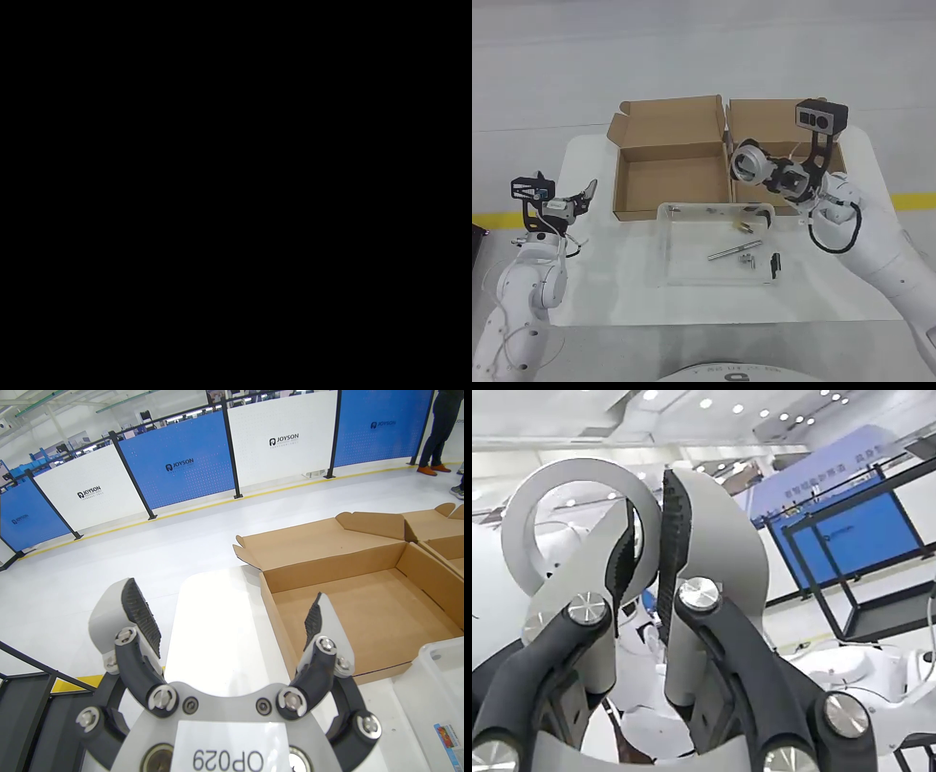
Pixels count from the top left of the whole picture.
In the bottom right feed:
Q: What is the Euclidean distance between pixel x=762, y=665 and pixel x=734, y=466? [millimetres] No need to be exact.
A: Roughly 5906 mm.
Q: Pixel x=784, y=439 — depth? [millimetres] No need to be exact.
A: It's 6036 mm away.
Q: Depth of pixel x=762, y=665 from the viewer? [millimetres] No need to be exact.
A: Roughly 82 mm from the viewpoint.
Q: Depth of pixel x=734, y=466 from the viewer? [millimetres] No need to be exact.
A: 5749 mm or so.
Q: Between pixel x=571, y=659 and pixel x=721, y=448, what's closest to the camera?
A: I'd say pixel x=571, y=659.
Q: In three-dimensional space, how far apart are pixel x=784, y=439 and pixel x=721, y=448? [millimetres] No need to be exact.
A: Somewhere around 980 mm.
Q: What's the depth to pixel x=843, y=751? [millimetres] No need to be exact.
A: Roughly 75 mm.
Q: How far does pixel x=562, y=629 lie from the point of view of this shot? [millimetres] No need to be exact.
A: Somewhere near 83 mm.
